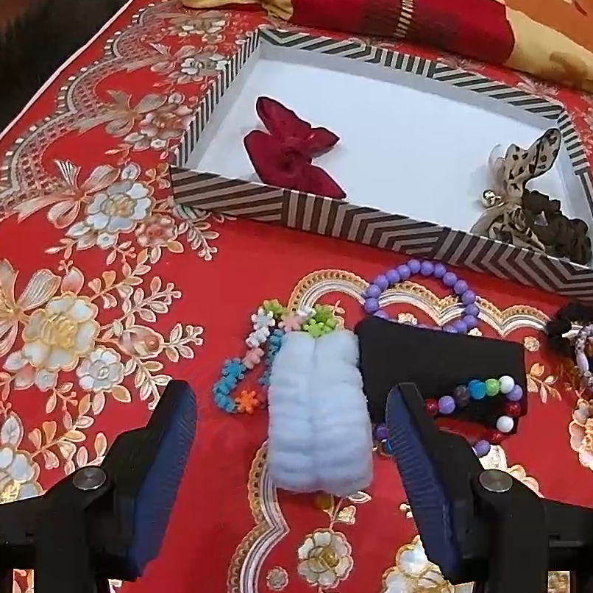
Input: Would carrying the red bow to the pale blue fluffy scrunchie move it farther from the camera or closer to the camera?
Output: Closer
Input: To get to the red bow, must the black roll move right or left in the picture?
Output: Left
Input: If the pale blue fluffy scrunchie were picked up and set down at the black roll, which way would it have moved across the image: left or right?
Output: Right
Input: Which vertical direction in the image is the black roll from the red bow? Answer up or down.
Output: Down
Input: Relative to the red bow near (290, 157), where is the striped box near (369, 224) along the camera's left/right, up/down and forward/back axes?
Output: Right by 4.9 cm; down by 5.1 cm; back by 2.6 cm
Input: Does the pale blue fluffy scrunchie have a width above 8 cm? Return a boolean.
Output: False
